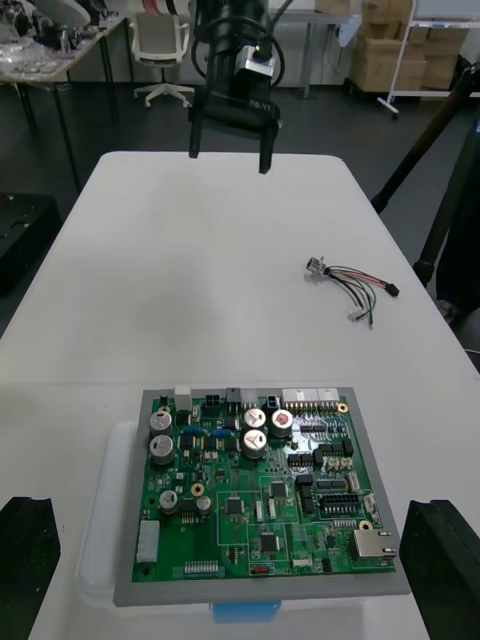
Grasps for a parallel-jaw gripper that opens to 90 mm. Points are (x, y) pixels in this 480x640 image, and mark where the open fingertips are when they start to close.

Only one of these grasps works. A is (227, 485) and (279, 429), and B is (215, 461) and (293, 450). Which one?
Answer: B

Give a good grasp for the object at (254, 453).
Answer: [[241, 407], [259, 471]]

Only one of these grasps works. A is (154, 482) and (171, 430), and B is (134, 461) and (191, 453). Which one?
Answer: B

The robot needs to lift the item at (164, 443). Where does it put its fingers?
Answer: [[137, 460], [187, 448]]

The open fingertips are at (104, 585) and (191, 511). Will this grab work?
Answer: No

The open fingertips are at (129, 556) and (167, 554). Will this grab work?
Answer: Yes

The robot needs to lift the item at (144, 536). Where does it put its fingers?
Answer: [[123, 543], [175, 542]]

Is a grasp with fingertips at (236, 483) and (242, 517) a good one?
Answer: No

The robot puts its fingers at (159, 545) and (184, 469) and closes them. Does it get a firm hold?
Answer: Yes

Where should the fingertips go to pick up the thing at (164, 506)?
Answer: [[154, 501], [219, 513]]

